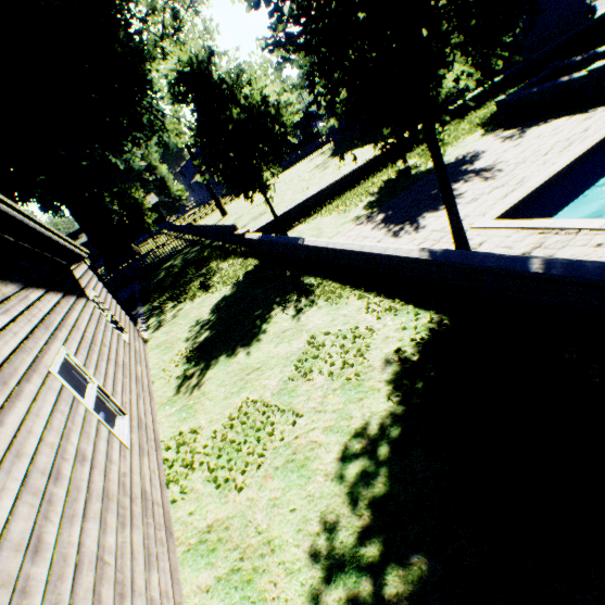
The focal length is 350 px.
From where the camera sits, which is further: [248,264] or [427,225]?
[248,264]

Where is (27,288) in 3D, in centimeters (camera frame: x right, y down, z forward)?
(-438, -22, 541)

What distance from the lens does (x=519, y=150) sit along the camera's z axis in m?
11.3

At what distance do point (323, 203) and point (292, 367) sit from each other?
12525mm

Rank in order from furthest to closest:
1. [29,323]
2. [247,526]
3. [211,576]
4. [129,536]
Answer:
[29,323]
[247,526]
[211,576]
[129,536]

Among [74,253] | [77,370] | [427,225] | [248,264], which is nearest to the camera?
[77,370]

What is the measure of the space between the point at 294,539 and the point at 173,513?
213 cm

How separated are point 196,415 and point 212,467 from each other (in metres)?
1.75

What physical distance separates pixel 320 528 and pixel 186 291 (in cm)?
1338

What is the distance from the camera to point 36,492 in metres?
2.75

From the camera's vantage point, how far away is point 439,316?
602 cm

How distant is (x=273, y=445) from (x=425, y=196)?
32.3 ft

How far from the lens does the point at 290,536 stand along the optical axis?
382cm

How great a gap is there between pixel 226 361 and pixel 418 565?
19.3ft

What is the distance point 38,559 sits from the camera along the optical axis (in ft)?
7.71

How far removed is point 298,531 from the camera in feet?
12.6

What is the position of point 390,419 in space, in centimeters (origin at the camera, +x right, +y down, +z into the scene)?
(117, 157, 461)

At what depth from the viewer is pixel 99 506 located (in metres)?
3.40

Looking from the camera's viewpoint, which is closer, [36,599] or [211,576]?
[36,599]

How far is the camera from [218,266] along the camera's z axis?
16.9 metres

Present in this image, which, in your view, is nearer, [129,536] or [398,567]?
[398,567]

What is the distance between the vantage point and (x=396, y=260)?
7114mm

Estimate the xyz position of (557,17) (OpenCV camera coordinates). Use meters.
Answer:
(17.06, -19.01, 24.70)
